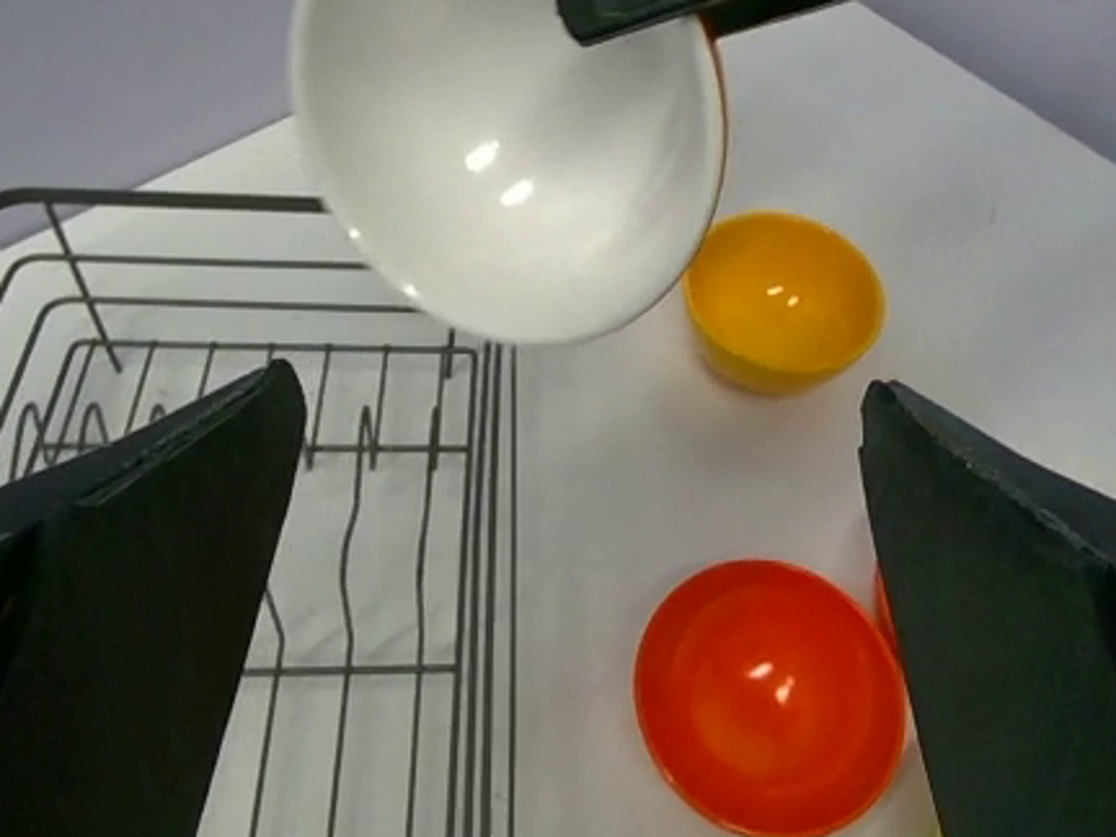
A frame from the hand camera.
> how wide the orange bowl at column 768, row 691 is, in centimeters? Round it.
11
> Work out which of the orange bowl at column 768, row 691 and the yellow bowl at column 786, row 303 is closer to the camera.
orange bowl
